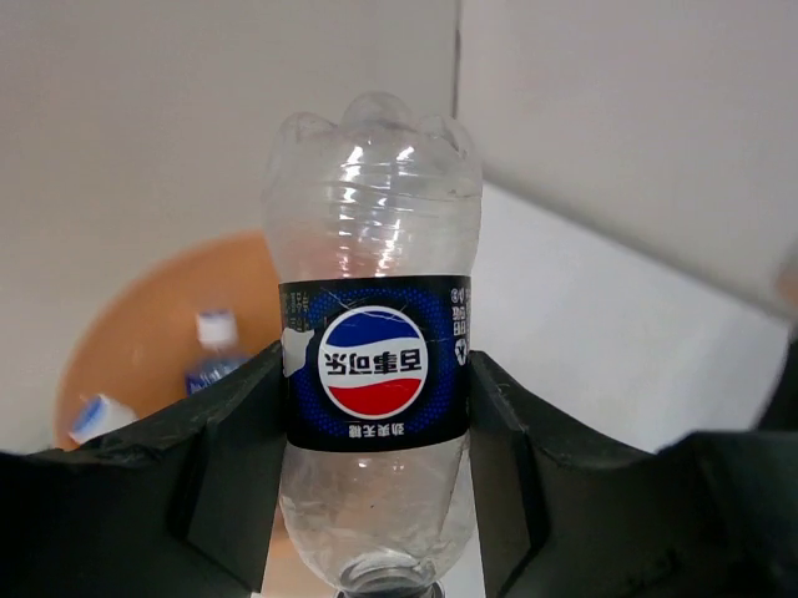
I need to line up with the white cap at pixel (217, 330). How far sideways? Report lengths in millimeters. Format: JSON Use signs: + is right.
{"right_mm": -144}

In a straight line, how far is the black label from the fingertips? Report lengths in millimeters. Format: JSON
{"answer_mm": 31}

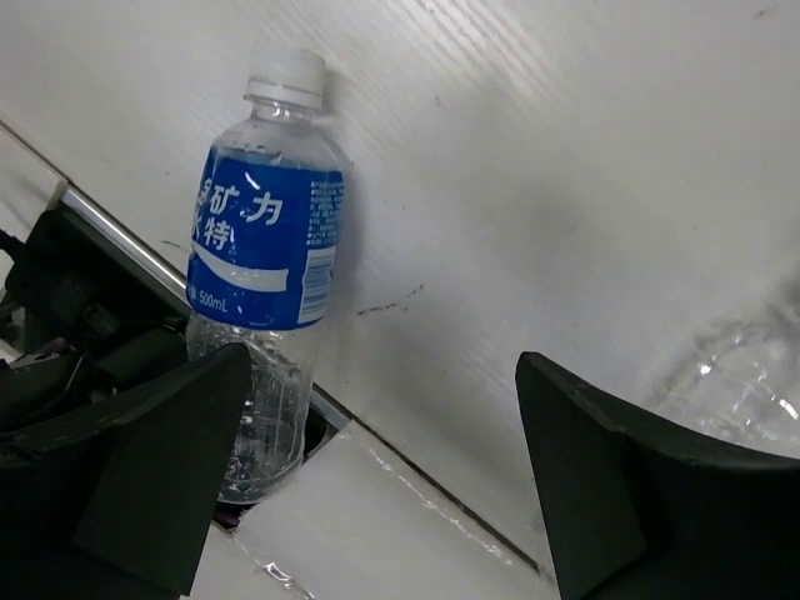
I need to line up with the white cap. How far sideways? Report lengths in millimeters. Format: JSON Use signs: + is right.
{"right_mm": -38}

In a straight line, how far is the blue-labelled bottle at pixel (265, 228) from the fingertips? Report lengths in millimeters. Format: JSON
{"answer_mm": 78}

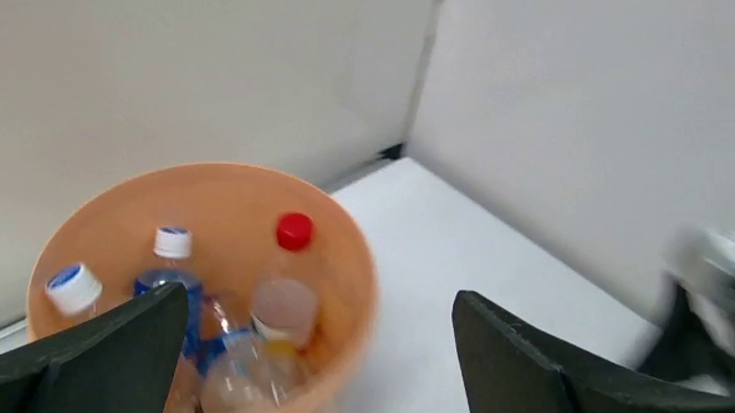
I need to line up with the blue-labelled bottle at pixel (172, 240). How far sideways? Report lengths in millimeters. Format: JSON Positive means right.
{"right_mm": -140}

In a straight line, how far is the white cap at pixel (72, 289) from the fingertips? Report lengths in millimeters. Format: JSON
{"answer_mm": 230}

